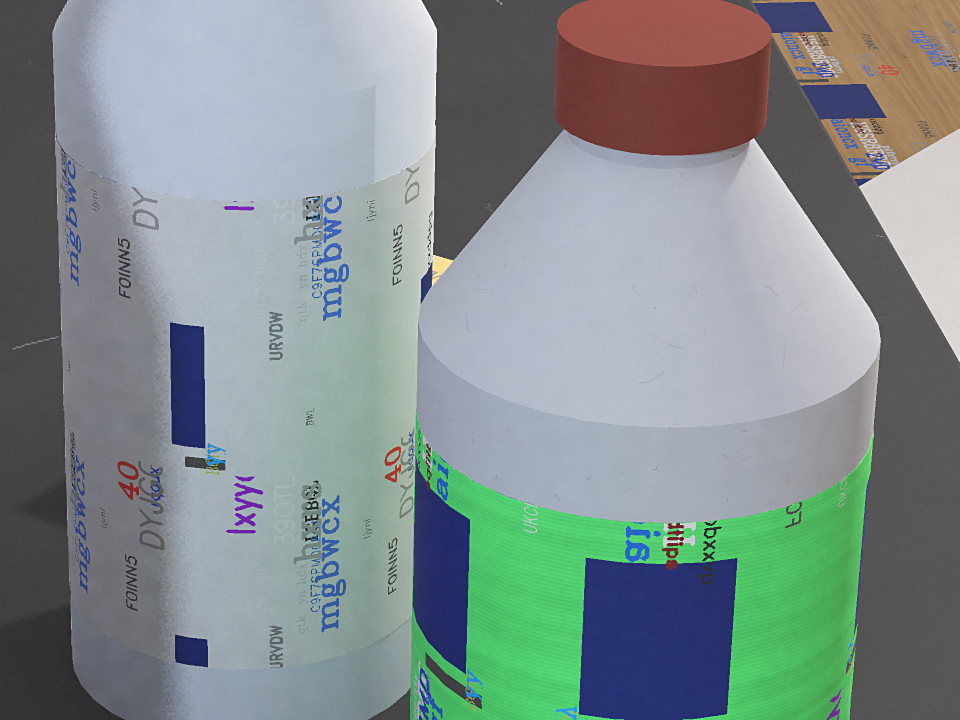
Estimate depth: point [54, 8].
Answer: Roughly 905 millimetres
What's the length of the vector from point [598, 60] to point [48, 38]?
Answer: Roughly 445 millimetres
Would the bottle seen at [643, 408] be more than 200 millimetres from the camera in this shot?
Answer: Yes
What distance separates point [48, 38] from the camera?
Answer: Roughly 885 millimetres
